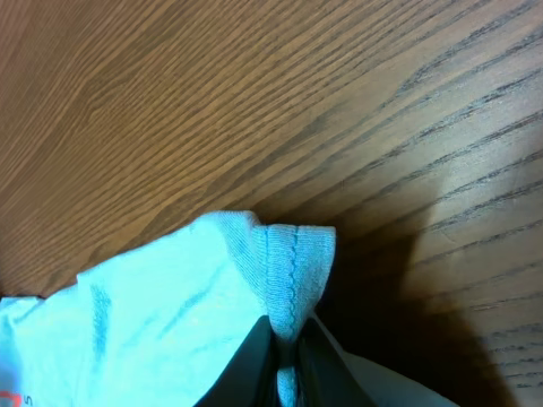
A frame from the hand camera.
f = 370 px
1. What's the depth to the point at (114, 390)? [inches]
10.6 inches.
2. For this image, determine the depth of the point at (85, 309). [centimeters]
27.3 centimeters.
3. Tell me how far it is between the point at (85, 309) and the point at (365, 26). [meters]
0.263 meters.
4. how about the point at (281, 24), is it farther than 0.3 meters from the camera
No.
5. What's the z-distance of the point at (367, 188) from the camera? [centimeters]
14.2 centimeters.
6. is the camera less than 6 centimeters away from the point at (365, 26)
No.
